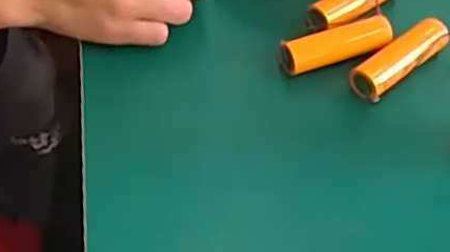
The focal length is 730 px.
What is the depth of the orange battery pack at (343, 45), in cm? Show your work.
Edges: (281, 62), (392, 28)
True span ≈ 7.5 cm
Span in pixels = √((392 − 281)² + (62 − 28)²) = 116 px
Distance = focal length × true span ÷ span in pixels = 730 × 7.5 ÷ 116 = 47.2 cm
